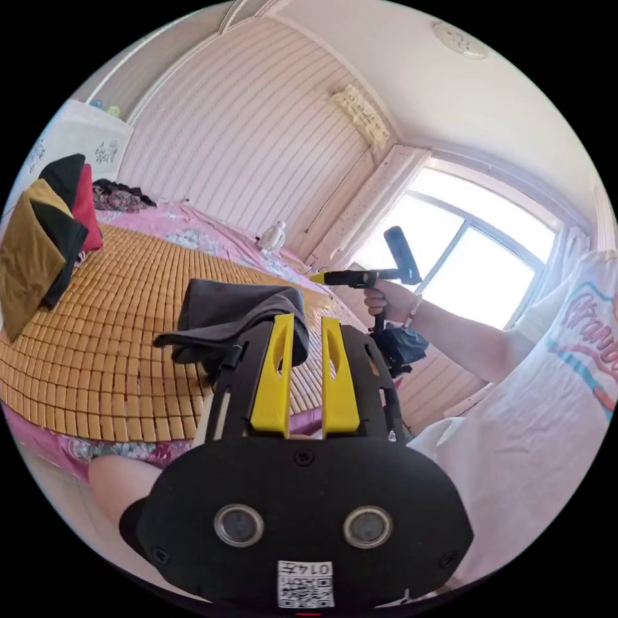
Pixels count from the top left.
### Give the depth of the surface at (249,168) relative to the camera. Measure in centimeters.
131.5 cm

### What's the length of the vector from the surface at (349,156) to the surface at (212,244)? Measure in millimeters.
1944 mm

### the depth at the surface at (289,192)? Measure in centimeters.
165.9 cm

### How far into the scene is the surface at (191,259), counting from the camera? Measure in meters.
0.613 m

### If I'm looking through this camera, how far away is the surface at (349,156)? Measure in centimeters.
161.7 cm

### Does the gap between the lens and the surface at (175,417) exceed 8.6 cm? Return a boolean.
true

